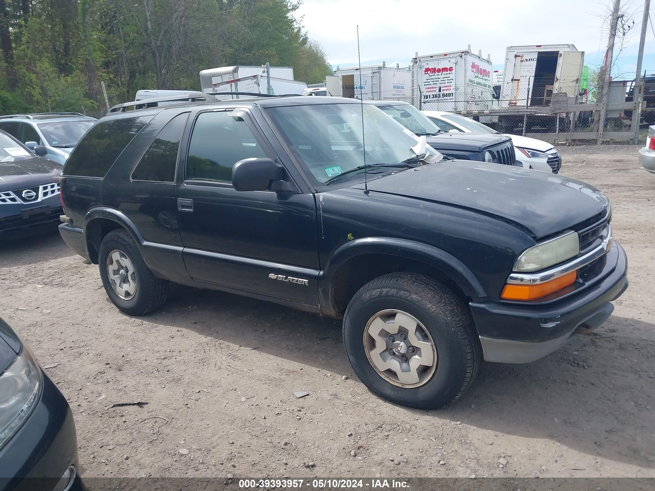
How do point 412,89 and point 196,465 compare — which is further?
point 412,89

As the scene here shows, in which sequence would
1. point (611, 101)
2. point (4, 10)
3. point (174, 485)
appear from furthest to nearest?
1. point (4, 10)
2. point (611, 101)
3. point (174, 485)

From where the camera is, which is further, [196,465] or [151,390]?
[151,390]

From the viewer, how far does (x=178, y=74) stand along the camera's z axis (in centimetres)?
3338

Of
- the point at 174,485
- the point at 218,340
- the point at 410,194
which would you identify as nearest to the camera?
the point at 174,485

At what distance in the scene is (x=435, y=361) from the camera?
9.59 feet

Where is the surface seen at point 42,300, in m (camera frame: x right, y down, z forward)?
(-3.04, 0.59, 5.41)

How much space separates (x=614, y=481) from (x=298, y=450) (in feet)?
5.21

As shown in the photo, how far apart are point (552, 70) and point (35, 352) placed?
21.4 metres

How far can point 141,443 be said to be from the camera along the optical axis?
2.98 metres

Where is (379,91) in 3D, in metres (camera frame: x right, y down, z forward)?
(2.18, -6.44, 21.14)

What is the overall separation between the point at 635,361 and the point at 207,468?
9.47ft

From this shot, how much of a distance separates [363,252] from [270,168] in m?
0.84

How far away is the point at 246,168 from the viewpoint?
3.22 m

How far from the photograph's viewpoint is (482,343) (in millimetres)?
2799

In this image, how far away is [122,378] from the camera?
12.2 ft

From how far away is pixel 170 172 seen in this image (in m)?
4.10

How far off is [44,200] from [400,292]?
6303 mm

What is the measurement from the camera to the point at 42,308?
517cm

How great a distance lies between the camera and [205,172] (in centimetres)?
390

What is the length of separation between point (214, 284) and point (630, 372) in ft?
9.95

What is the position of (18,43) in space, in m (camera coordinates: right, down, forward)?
(-16.00, -10.46, 26.20)

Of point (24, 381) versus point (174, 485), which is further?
point (174, 485)
